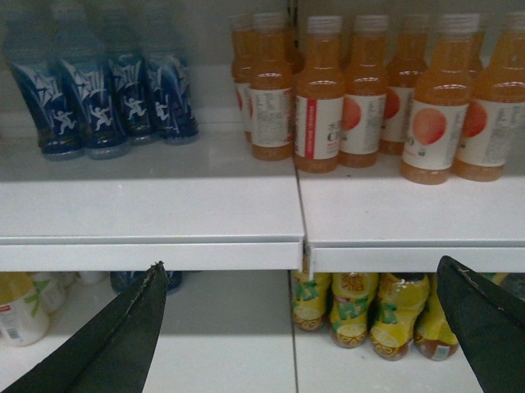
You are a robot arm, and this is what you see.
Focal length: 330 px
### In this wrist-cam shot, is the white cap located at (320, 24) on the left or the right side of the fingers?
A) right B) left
A) right

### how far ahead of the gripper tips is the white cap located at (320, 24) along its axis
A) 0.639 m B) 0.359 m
B) 0.359 m

